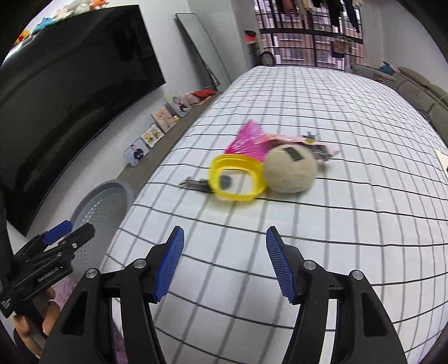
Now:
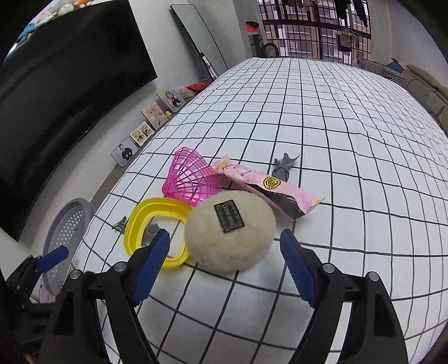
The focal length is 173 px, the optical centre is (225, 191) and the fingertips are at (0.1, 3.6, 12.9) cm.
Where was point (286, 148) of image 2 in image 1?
[308, 130]
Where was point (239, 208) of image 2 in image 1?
[297, 150]
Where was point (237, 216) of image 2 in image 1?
[297, 153]
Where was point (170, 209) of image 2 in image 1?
[237, 163]
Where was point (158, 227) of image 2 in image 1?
[230, 177]
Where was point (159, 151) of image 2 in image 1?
[206, 132]
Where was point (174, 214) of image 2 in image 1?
[241, 167]
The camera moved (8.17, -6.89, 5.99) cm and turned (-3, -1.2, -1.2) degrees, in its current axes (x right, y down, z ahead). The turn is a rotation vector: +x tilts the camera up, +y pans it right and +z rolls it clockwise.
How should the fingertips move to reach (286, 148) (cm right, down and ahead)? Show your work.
Match in image 1: (308, 130)
Lens distortion: too large to triangulate
Depth ≈ 21.3 cm
Right of the camera ≈ 8.1 cm
Down from the camera ≈ -5.6 cm
From the fingertips = (right, down, depth) - fingertips = (8.1, -5.6, 21.3) - (0.1, 3.6, 12.9) = (8.0, -9.2, 8.4) cm
Between the fingers? no
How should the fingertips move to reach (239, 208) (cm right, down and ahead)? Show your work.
Match in image 1: (297, 150)
Lens distortion: small
Corrected for the turn = (297, 150) rotated by (3, 1.2, 1.2) degrees = (303, 141)
Parallax in y = 141 - 208 = -67 px
Pixels from centre = 141 - 191 = -50 px
Depth = (focal length × move down - pixels from centre × move ahead) / parallax = (173 × (-6.89) - (-50) × 5.99) / (-67) = (-1191.97 - (-299.5)) / (-67) = -892.47 / (-67) = 13.3 cm
Right of the camera = (x - centre x) × depth / focal length = (239 - 225) × 13.3 / 173 = 1.1 cm
Down from the camera = (y - centre y) × depth / focal length = (208 - 191) × 13.3 / 173 = 1.3 cm
From the fingertips = (right, down, depth) - fingertips = (1.1, 1.3, 13.3) - (0.1, 3.6, 12.9) = (1.0, -2.3, 0.4) cm
Between the fingers? no
